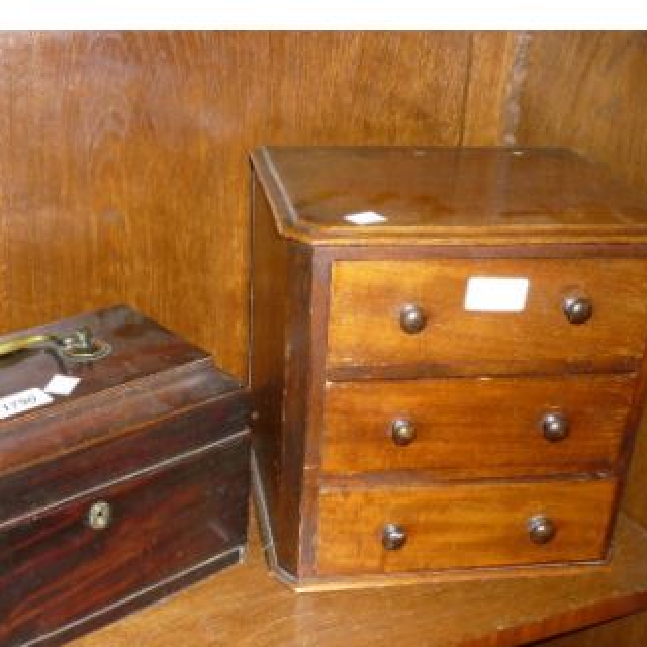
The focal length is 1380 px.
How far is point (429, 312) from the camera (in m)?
0.811
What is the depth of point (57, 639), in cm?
83.9
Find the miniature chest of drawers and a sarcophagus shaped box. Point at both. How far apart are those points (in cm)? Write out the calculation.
Miniature chest of drawers: pixel (445, 358), depth ≈ 82.6 cm
Sarcophagus shaped box: pixel (27, 490), depth ≈ 78.6 cm
Gap in the image plane ≈ 25.6 cm
Depth gap = 82.6 − 78.6 = 4.0 cm
Distance = √(gap in the image plane² + depth gap²) = √(25.6² + 4.0²) = 25.9 cm
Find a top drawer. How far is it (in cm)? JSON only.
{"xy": [486, 326], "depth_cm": 82.0}
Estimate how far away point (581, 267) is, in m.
0.808
